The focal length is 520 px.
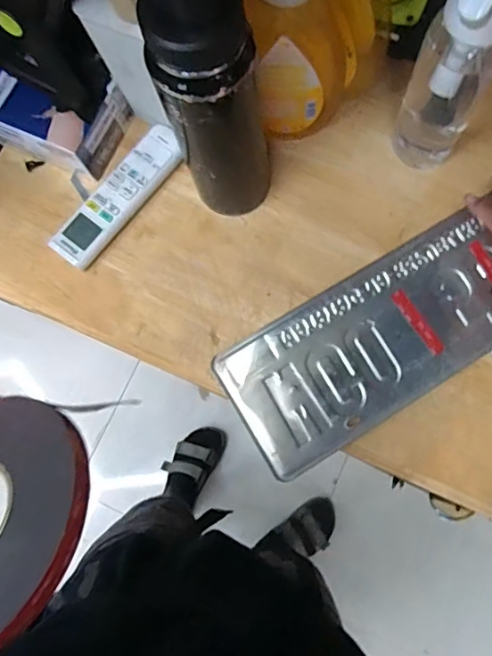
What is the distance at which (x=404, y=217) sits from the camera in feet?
1.777

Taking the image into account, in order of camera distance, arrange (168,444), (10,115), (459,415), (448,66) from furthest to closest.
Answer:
(168,444) → (10,115) → (459,415) → (448,66)

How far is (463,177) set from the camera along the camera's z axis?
0.546m

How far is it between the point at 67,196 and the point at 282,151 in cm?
23.9

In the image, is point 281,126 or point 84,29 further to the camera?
point 281,126

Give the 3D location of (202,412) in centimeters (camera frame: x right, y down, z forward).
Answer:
(-10.8, 21.5, 133.3)

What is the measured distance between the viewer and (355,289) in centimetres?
51.1

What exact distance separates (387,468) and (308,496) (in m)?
0.847

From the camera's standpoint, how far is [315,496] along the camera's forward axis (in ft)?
4.255

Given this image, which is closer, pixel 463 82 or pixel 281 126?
pixel 463 82

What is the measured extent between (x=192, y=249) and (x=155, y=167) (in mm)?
96

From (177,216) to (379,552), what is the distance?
3.520 ft

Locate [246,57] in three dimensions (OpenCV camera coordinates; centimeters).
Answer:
(0.1, -18.7, 35.4)

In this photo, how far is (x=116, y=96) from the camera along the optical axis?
1.790 ft

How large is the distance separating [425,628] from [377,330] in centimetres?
104.7

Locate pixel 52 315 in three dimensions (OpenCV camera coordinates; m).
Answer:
(-0.203, -0.014, 0.563)

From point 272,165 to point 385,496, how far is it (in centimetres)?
99.3

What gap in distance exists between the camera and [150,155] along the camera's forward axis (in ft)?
1.831

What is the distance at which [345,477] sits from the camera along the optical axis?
51.33 inches

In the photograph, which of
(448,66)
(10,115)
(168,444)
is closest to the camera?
(448,66)

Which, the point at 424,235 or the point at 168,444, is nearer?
the point at 424,235

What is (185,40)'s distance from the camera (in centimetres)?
32.3

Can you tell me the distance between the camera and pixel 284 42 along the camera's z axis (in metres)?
0.423
